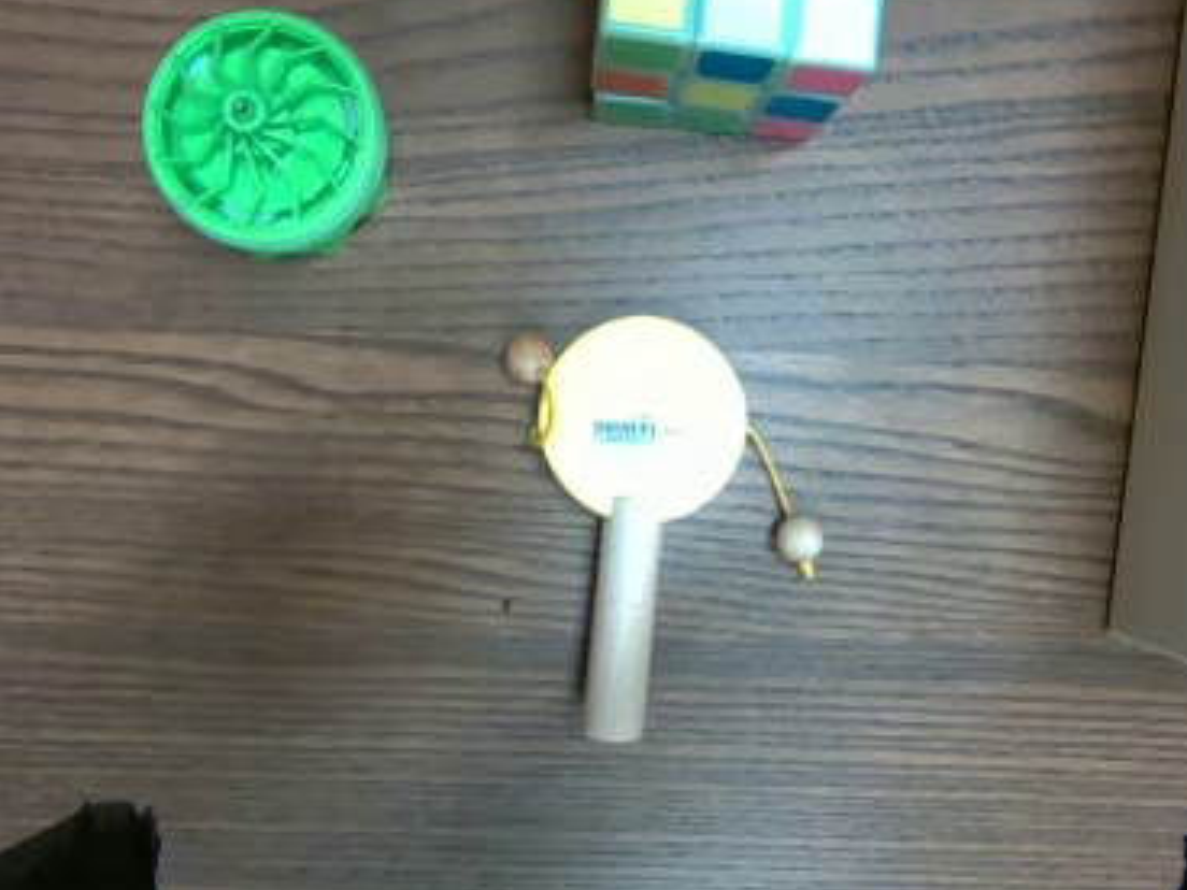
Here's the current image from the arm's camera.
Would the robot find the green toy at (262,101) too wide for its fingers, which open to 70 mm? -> no
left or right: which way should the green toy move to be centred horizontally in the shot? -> right
